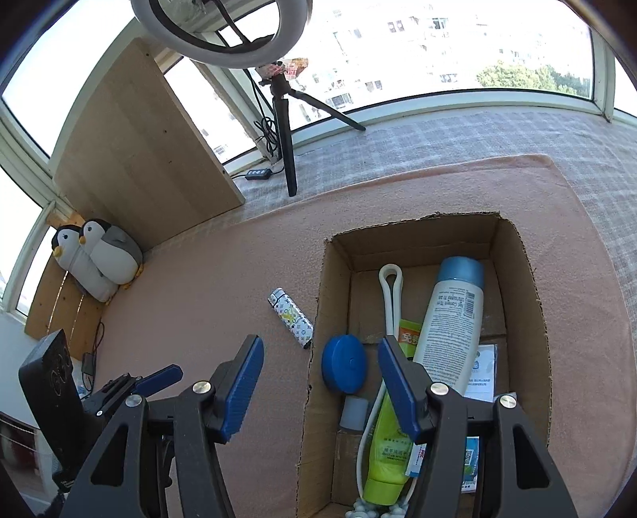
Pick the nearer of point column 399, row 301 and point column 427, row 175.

point column 399, row 301

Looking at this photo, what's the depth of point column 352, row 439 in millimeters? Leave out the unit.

186

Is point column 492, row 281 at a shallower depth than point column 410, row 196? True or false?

true

